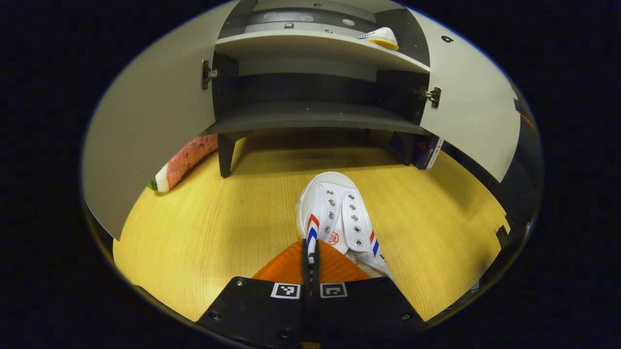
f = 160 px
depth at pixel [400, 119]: 0.303 metres
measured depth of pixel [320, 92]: 0.416 metres
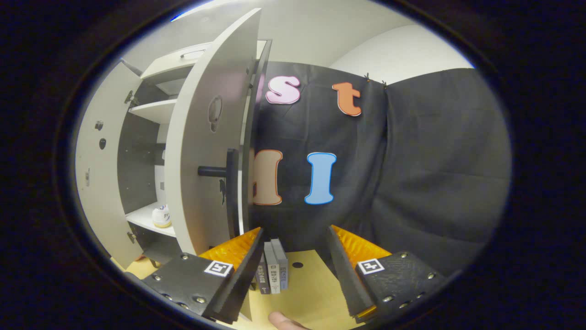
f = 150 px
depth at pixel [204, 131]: 0.123 metres
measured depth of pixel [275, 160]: 0.760 metres
